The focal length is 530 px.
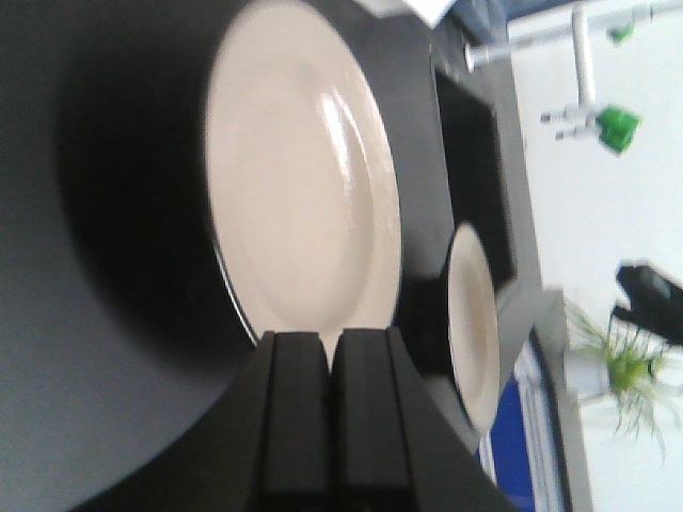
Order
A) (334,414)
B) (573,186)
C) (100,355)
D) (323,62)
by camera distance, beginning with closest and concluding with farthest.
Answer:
(334,414) < (100,355) < (323,62) < (573,186)

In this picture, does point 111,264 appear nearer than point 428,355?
Yes

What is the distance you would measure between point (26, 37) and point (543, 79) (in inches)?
59.22

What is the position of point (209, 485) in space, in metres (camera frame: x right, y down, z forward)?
(-0.015, 0.032, 0.066)

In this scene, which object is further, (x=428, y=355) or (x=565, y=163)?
(x=565, y=163)

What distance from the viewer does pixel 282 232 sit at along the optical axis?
0.278 m

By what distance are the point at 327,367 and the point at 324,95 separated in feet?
0.823

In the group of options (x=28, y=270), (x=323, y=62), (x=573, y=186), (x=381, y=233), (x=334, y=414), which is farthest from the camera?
(x=573, y=186)

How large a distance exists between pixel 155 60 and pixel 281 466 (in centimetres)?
24.4

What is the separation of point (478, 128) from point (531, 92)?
0.474 m

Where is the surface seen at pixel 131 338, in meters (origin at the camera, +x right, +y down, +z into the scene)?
(-0.090, 0.048, 0.240)

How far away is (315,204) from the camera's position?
313 mm

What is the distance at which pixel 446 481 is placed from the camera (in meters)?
0.070

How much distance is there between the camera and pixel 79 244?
0.732ft

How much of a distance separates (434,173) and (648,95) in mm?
1022

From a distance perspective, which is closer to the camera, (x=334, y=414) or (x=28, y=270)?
(x=334, y=414)

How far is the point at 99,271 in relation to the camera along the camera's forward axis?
230 millimetres

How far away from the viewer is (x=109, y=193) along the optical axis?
238 millimetres

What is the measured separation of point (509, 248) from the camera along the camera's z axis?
1115 millimetres

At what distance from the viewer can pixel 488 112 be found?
1.120 m

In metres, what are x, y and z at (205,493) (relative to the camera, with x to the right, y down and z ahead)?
(-0.015, 0.032, 0.065)

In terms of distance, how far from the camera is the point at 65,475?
0.675 ft

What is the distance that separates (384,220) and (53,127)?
213 millimetres
